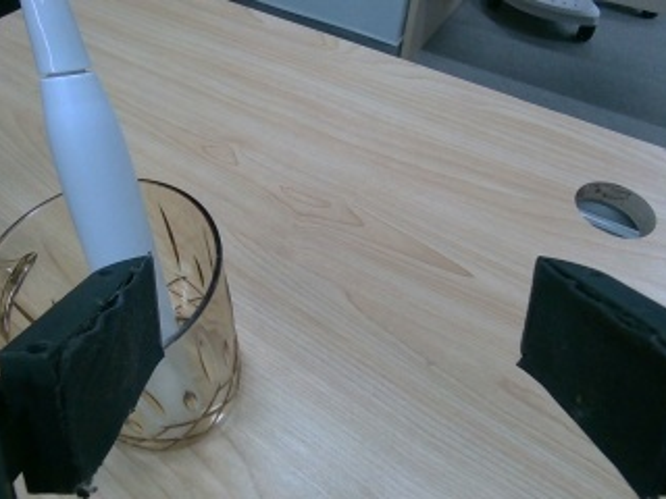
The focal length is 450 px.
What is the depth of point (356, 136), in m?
0.334
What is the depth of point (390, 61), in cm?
39.3
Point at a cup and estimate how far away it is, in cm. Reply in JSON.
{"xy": [32, 269], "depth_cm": 16.1}
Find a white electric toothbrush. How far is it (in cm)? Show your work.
Position in the image: (88, 144)
Endpoints: (60, 183), (129, 160)
Apparent size = sqrt((129 - 60)^2 + (183 - 160)^2) = 73 px
True size: about 2.2 cm
Depth = focal length * true size / apparent size = 450 * 2.2 / 73 = 13.6 cm
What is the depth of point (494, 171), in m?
0.313
